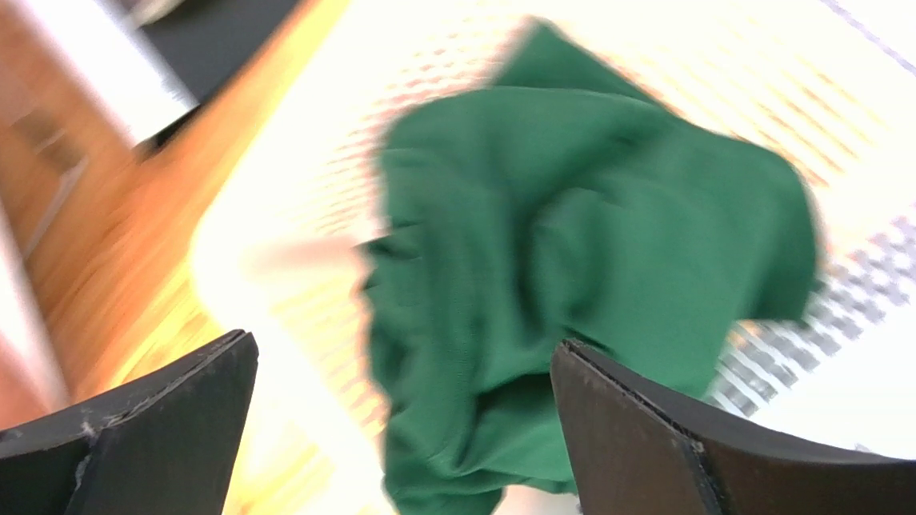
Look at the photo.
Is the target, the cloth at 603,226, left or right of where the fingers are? Right
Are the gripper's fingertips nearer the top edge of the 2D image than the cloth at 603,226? No
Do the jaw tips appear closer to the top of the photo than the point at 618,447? Yes
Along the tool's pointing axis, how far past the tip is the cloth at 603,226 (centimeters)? About 7.5 cm
